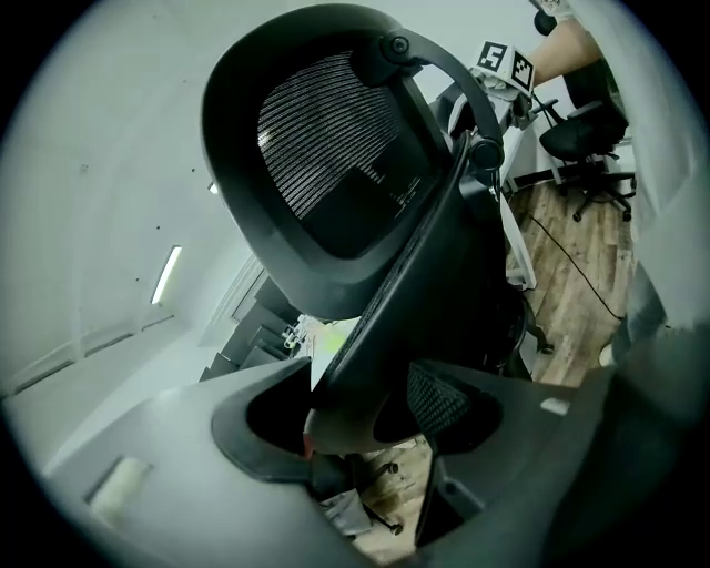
Q: Depth reading at point (242, 275)? Report lengths in feet.
A: 9.2
Q: Which one is closer to the lens, point (249, 295) or point (342, 335), in this image?
A: point (342, 335)
Q: What's the spatial distance between point (226, 257) and point (205, 352)? Report lengths in feet.
A: 6.4
Q: Any idea how far point (244, 267) is from point (342, 335)? Report lengths in feet.
A: 9.8
